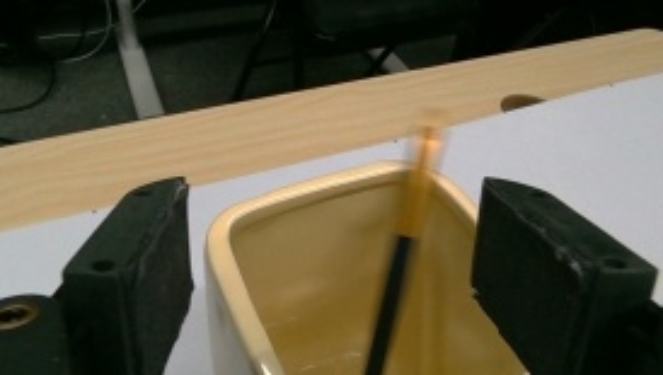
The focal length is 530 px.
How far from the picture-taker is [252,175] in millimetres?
326

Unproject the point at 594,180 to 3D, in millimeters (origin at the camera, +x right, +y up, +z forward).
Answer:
(172, 4, 356)

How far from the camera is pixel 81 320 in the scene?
0.072 meters

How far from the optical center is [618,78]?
19.65 inches

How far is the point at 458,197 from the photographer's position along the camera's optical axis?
0.545ft

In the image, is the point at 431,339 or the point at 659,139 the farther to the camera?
the point at 659,139

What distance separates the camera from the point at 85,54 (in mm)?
1584

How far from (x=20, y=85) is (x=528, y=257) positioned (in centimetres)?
165.5

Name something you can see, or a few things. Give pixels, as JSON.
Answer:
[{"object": "cup", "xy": [356, 352]}, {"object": "pen", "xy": [390, 301]}]

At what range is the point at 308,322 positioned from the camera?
0.206 m

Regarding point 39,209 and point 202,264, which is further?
point 39,209

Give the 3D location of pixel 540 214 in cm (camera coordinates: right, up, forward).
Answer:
(3.7, -0.5, 9.4)

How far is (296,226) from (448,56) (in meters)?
1.606

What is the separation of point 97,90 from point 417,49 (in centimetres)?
96.8

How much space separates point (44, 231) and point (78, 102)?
1276mm

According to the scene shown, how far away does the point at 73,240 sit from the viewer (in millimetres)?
274

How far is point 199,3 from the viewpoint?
1.882 metres

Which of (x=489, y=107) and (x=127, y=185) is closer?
(x=127, y=185)
